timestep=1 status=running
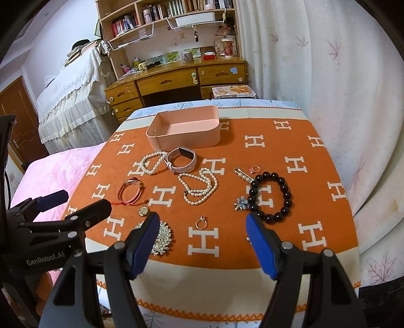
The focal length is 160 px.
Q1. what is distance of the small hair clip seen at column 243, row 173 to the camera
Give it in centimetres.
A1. Roughly 28.2 cm.

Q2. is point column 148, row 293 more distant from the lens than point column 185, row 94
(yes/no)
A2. No

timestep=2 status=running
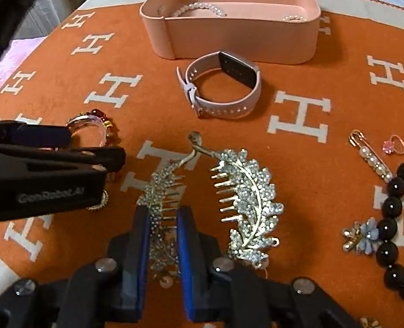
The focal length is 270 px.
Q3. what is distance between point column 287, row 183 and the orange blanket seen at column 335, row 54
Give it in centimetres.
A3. The distance is about 15.4 cm.

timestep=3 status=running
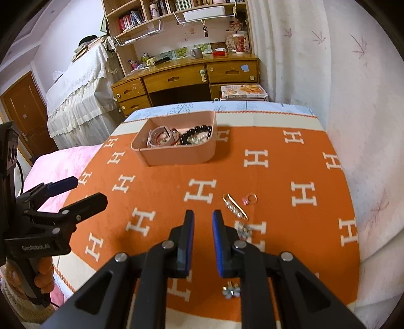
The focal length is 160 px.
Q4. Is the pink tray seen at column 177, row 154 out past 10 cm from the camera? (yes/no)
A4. Yes

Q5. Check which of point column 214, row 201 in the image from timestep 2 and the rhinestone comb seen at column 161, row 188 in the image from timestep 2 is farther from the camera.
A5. My answer is point column 214, row 201 in the image from timestep 2.

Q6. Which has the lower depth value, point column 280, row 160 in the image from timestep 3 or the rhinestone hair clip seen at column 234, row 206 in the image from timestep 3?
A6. I'd say the rhinestone hair clip seen at column 234, row 206 in the image from timestep 3.

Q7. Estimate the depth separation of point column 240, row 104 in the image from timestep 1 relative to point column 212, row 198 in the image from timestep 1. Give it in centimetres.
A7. It's 21.9 cm deeper.

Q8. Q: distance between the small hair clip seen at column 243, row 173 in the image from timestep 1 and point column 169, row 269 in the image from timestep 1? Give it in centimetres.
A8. The distance is about 20.8 cm.

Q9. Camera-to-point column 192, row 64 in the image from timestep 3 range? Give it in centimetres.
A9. It's roughly 84.4 cm from the lens.

